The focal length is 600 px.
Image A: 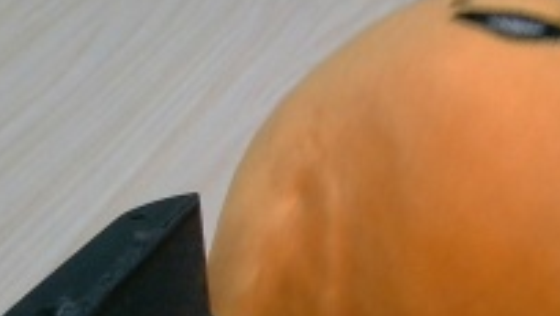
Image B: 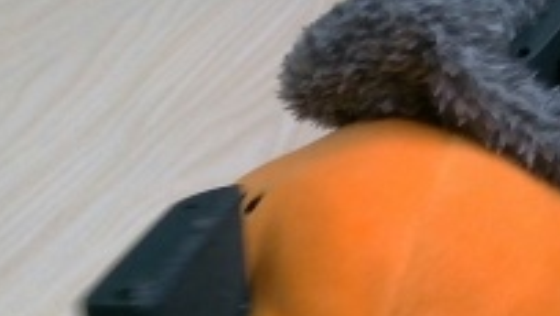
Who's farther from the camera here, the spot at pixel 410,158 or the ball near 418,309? The spot at pixel 410,158
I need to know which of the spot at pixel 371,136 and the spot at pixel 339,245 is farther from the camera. The spot at pixel 371,136
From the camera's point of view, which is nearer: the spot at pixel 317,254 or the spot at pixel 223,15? The spot at pixel 317,254
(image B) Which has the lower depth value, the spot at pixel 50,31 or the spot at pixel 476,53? The spot at pixel 476,53
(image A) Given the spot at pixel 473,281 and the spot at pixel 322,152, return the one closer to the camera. The spot at pixel 473,281
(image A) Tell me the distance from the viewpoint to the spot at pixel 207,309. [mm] 102 millimeters
